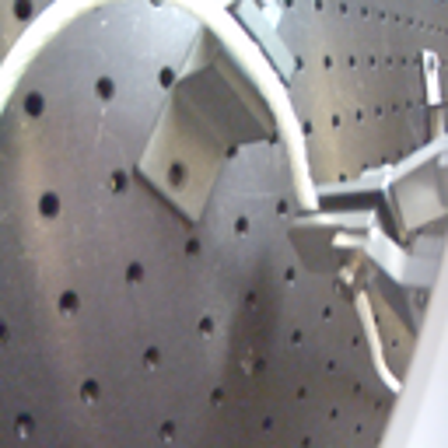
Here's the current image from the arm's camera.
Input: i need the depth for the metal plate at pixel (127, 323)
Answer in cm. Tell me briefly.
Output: 12.3 centimetres from the camera.
